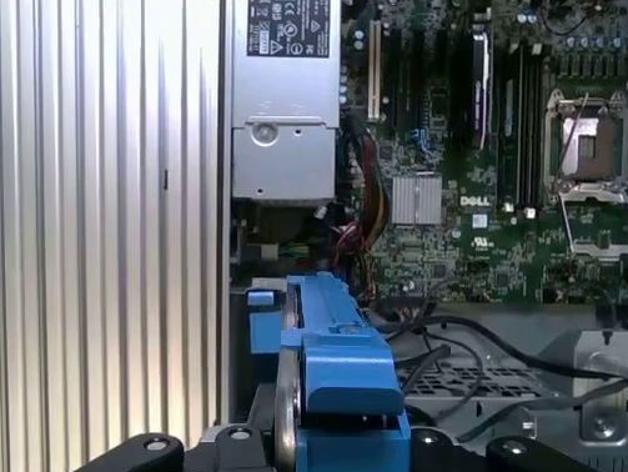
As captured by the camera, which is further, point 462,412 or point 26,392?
point 26,392

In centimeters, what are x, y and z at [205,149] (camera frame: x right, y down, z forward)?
(-10.4, -8.2, 46.8)

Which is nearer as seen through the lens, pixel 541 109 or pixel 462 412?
pixel 462 412

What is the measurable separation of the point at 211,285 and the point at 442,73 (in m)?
0.288

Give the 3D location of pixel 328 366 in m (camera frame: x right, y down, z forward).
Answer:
(0.003, 0.028, 0.105)

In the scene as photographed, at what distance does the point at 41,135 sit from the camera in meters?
0.456

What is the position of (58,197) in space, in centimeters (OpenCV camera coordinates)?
(-24.4, -3.7, 45.6)

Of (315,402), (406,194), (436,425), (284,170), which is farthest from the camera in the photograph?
(406,194)

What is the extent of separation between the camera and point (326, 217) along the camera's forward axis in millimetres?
408

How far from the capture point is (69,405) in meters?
0.454

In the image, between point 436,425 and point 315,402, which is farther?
point 436,425

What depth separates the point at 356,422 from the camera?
105 millimetres

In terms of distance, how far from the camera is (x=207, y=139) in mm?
469

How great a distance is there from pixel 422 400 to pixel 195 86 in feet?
1.126

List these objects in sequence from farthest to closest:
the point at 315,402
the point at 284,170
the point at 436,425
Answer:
the point at 436,425 > the point at 284,170 > the point at 315,402

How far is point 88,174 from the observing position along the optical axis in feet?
1.504

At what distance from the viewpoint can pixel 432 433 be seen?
115mm

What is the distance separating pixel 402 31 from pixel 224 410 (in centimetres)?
35.5

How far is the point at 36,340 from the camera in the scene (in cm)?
45.2

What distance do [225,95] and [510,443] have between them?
9.75 inches

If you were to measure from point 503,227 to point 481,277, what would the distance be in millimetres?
50

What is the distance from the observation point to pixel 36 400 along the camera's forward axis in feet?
1.478

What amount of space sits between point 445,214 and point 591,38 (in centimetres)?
20.5
